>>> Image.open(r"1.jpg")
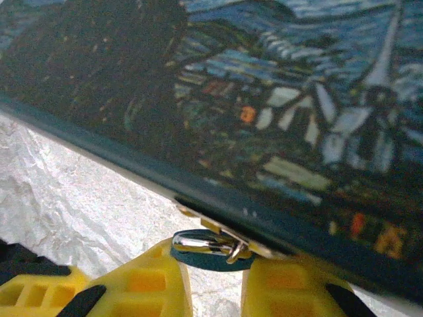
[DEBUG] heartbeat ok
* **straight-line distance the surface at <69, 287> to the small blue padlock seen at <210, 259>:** 4.5 inches
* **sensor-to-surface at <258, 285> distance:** 2.5 inches
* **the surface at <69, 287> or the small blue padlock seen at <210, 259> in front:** The small blue padlock seen at <210, 259>
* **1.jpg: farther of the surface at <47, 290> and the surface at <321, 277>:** The surface at <47, 290>
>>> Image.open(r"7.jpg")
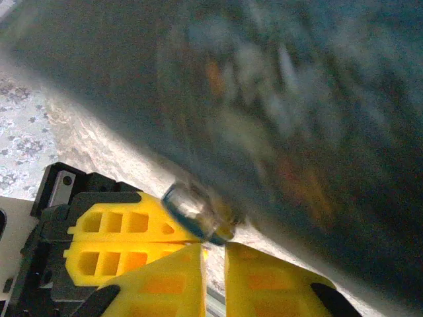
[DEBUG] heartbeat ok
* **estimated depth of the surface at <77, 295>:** 5.2 inches
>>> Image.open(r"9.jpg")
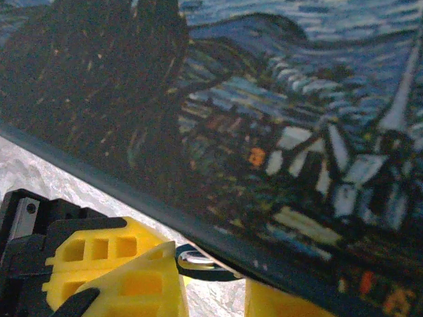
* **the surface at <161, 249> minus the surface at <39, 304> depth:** -1.8 inches
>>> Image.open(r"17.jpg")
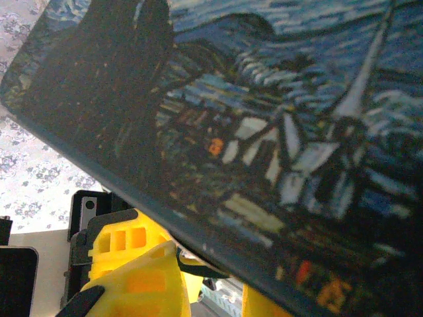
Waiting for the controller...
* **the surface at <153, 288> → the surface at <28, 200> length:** 24.0 inches
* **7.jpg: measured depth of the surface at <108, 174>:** 15.9 inches
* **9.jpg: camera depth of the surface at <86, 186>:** 12.5 inches
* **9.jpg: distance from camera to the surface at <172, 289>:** 2.5 inches
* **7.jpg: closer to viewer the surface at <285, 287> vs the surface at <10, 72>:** The surface at <285, 287>
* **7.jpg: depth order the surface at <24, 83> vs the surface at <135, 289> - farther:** The surface at <24, 83>
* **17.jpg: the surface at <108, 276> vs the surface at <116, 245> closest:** The surface at <108, 276>
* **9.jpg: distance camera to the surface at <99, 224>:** 5.6 inches
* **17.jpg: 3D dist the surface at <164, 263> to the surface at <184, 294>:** 0.7 inches
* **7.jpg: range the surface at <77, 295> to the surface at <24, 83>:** 22.4 inches
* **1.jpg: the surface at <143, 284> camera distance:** 2.6 inches
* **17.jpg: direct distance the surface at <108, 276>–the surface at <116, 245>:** 3.7 inches
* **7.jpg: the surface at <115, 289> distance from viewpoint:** 2.5 inches
